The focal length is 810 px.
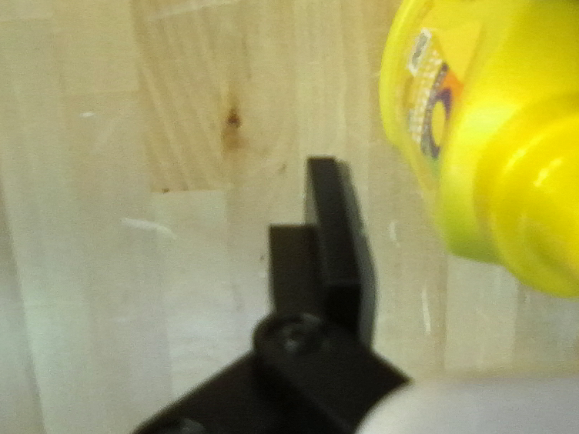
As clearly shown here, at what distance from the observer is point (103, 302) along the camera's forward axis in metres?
0.323

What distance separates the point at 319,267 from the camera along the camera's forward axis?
0.429ft

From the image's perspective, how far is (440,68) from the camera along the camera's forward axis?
0.206 metres

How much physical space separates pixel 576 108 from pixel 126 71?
0.566 ft

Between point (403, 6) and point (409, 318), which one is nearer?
point (403, 6)

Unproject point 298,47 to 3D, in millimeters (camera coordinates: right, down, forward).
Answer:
(3, -61, 286)

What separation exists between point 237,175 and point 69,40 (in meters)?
0.078

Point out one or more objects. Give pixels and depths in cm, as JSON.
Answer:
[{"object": "bench", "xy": [63, 54], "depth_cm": 28.4}, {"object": "yellow mustard bottle", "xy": [535, 131], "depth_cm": 16.4}]

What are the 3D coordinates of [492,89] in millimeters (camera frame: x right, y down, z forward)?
(44, -28, 179)

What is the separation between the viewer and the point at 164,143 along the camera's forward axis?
29.8 centimetres

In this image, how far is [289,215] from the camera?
0.311 metres

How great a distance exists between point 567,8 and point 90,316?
0.715 feet

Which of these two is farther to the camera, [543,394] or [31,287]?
[31,287]

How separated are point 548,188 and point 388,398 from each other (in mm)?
76

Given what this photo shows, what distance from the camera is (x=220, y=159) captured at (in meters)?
0.301

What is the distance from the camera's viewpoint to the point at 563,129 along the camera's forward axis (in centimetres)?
16.1

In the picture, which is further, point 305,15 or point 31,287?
point 31,287

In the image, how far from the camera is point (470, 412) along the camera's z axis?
90 mm
